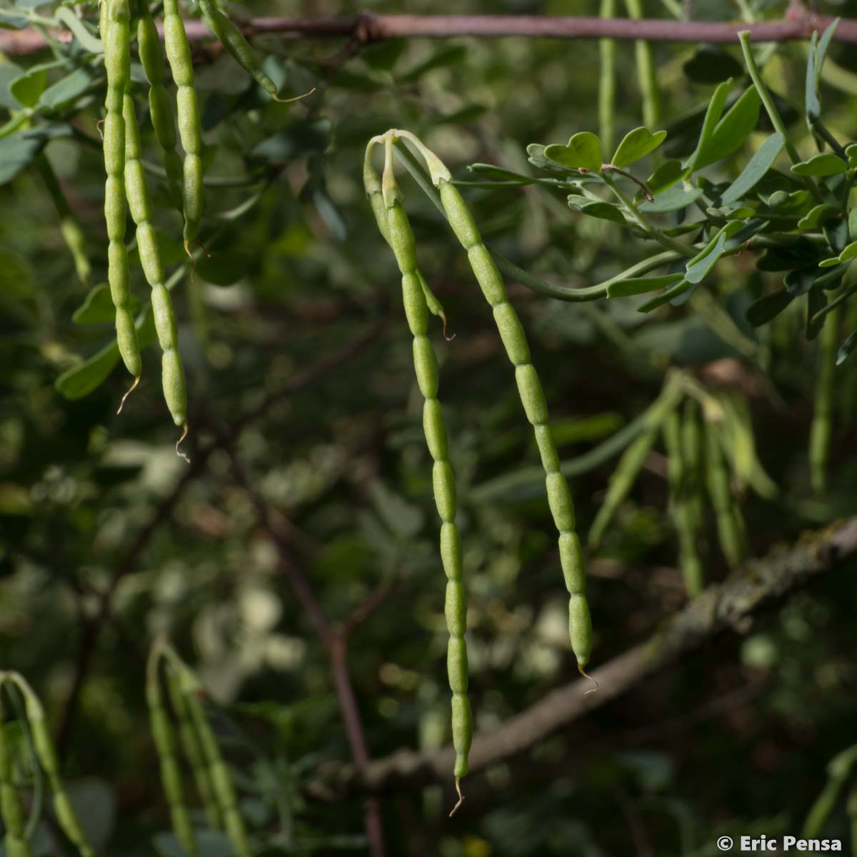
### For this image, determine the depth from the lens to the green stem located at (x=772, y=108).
18.7 centimeters

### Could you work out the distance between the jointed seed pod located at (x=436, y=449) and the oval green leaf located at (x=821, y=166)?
6.1 centimeters

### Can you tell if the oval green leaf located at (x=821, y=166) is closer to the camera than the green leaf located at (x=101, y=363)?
yes

